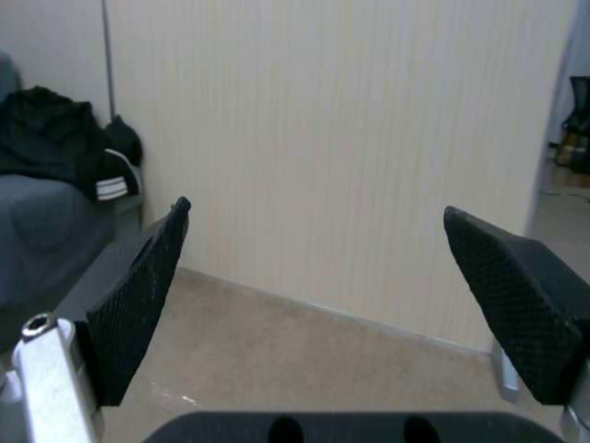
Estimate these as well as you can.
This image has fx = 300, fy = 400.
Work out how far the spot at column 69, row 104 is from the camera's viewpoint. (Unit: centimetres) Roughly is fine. Its depth is about 106 centimetres.
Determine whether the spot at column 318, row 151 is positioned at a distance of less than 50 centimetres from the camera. No
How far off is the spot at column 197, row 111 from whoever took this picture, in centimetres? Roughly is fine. Around 98 centimetres.
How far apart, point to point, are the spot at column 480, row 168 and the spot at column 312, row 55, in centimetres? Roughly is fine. It's about 50 centimetres.
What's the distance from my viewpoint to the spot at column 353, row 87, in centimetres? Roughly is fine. It's roughly 82 centimetres from the lens.
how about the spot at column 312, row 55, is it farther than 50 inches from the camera No
